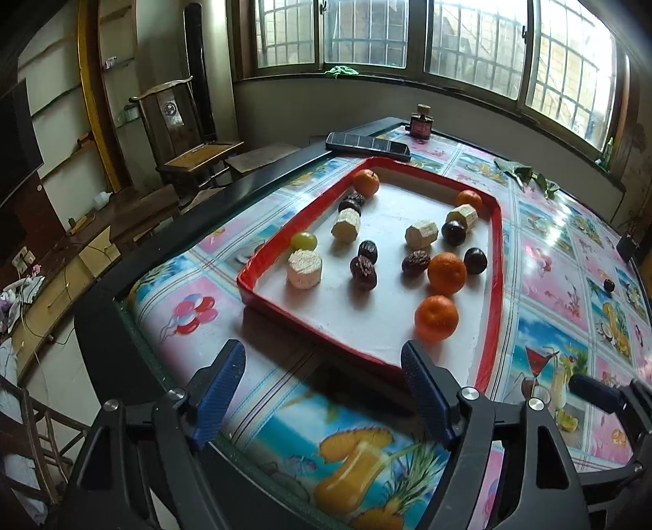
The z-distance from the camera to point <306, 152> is seventeen inches.
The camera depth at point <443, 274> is eight inches.
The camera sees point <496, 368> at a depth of six inches.
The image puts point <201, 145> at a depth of fifty-three inches.
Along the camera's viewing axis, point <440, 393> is three inches out.
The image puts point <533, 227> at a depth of twelve inches.
